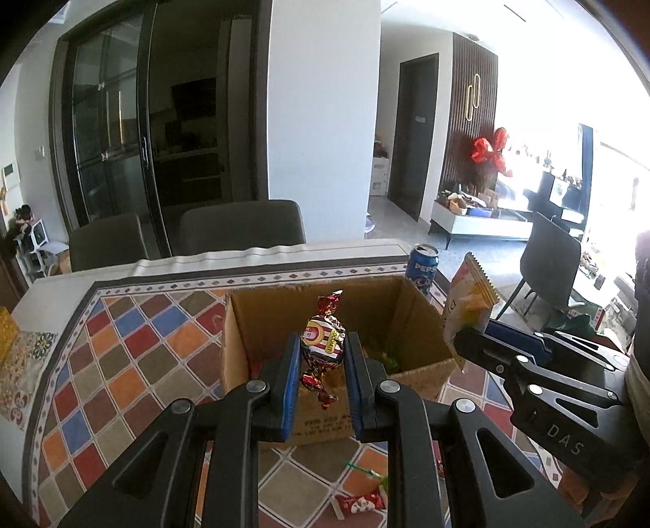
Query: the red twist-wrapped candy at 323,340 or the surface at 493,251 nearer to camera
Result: the red twist-wrapped candy at 323,340
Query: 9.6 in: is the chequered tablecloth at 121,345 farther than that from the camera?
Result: yes
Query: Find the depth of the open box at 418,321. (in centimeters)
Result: roughly 30.1 cm
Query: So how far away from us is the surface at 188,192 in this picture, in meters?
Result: roughly 2.863 m
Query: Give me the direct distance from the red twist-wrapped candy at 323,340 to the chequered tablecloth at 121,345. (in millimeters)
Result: roughly 476 mm
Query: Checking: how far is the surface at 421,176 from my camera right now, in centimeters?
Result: roughly 271.8 cm
